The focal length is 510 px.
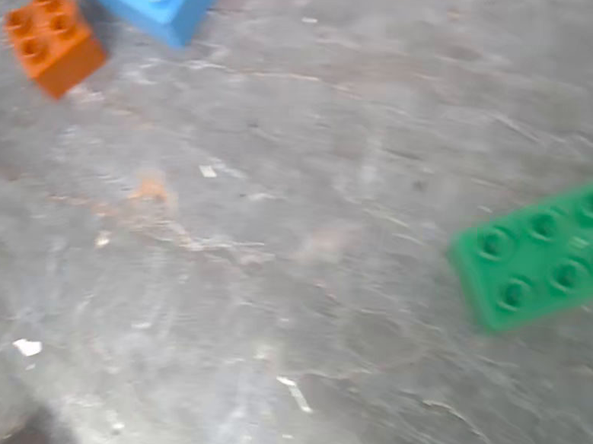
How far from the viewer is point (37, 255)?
214 mm

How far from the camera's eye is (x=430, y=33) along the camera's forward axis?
0.22 m

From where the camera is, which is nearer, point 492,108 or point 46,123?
point 492,108

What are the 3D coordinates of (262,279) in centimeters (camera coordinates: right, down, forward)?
(-1.5, 2.2, 20.0)

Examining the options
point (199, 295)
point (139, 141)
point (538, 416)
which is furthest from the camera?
point (139, 141)

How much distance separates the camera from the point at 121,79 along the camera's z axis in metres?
0.23

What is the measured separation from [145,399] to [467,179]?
0.15m

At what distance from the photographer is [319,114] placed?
216mm

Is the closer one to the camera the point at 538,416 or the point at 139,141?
the point at 538,416

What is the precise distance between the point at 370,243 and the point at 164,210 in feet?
0.28

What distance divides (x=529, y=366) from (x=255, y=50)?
0.16m

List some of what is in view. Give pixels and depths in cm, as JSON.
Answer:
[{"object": "flat green eight-stud lego brick", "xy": [576, 246], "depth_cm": 17.3}]

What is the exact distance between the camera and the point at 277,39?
0.748ft

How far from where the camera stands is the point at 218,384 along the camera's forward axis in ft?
0.63

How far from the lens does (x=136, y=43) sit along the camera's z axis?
236 millimetres

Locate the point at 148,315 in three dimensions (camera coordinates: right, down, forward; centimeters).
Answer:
(-6.2, 3.6, 20.1)

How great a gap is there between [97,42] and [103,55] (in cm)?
1.2

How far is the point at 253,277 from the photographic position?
0.20m
